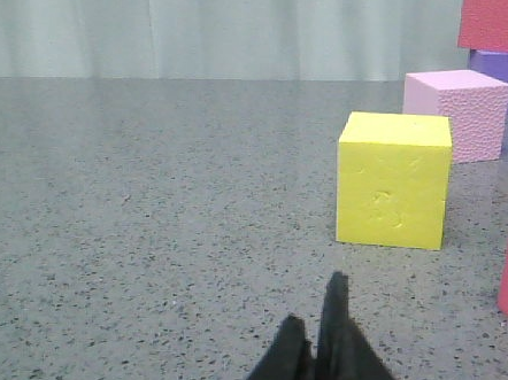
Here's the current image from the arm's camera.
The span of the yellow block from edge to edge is 59 mm.
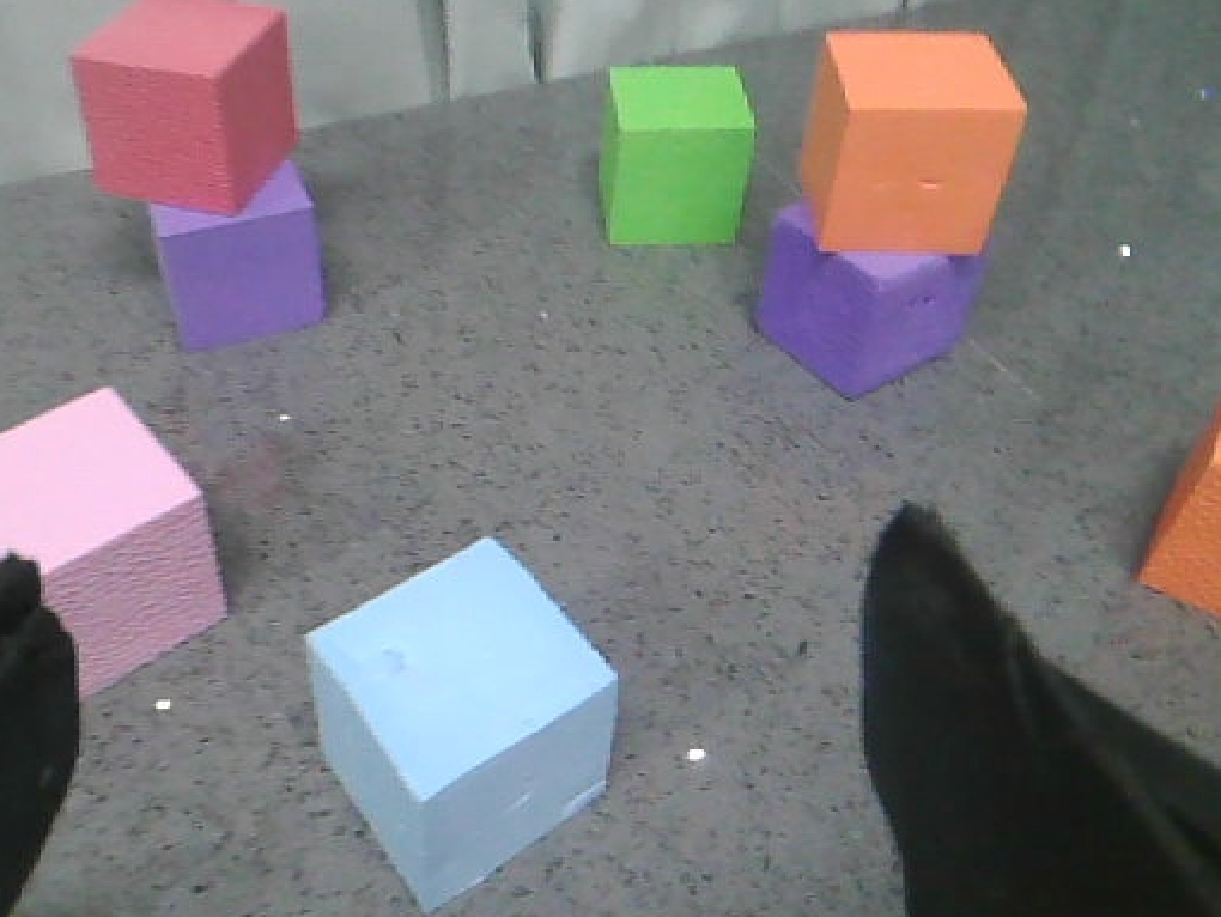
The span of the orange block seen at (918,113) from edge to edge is 75 mm.
